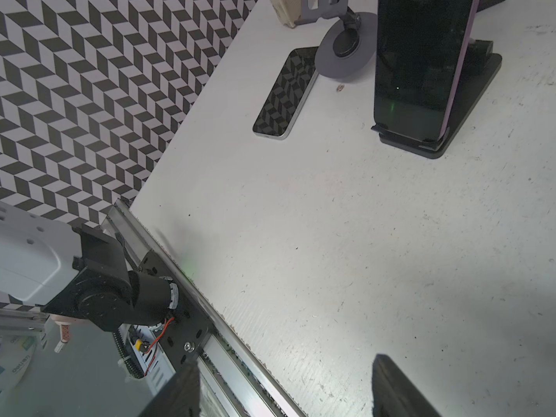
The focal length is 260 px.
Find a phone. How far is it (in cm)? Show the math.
Position in the image: (293, 84)
Opposite edges: (267, 136), (311, 47)
Span in the image = √((311 - 267)² + (136 - 47)²) = 99 px
Real span ≈ 15.2 cm
Depth = focal length · real span / span in the image = 260 · 15.2 / 99 = 39.9 cm
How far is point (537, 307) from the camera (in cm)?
18.8
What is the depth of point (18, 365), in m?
0.508
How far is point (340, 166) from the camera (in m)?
0.310
